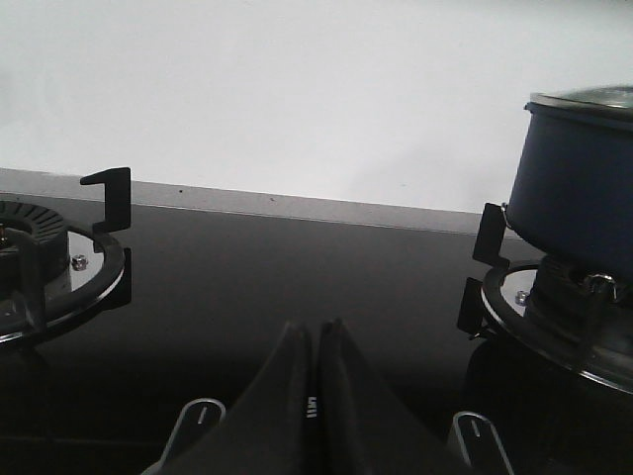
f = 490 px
[request] Which is nearer to us in this shot, the pot or point (x=479, y=460)?
[reply] point (x=479, y=460)
[request] What distance separates the scale from the camera? Measure in cm.
[reply] No scale in this image.
[request] Out of point (x=162, y=129) and point (x=194, y=436), which one is the farther away?
[reply] point (x=162, y=129)
[request] Camera distance of point (x=293, y=412)? Measure in cm.
[reply] 7.6
